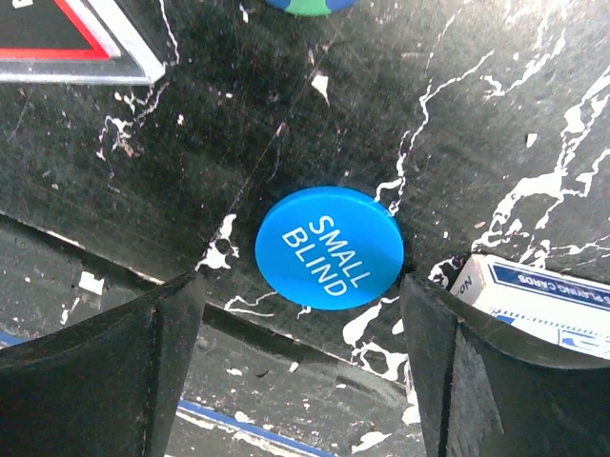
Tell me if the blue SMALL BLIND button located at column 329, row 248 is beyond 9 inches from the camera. No
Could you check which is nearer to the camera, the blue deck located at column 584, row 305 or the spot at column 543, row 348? The spot at column 543, row 348
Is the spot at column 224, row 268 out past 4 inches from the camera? Yes
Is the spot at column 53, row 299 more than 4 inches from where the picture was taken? Yes
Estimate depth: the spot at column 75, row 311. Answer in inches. 7.1 inches
